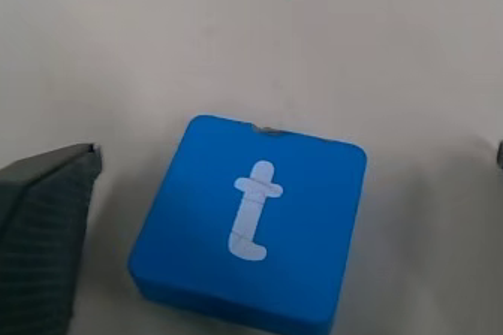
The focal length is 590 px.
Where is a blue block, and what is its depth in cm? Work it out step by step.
Location: (241, 244)
Opposite edges: (153, 204), (348, 246)
Size in the image = √((348 - 153)² + (246 - 204)²) = 199 px
True size ≈ 3.1 cm
Depth = focal length · true size / size in the image = 590 · 3.1 / 199 = 9.2 cm
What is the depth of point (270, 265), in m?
0.09
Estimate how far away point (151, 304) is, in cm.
9.6
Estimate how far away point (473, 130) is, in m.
0.11
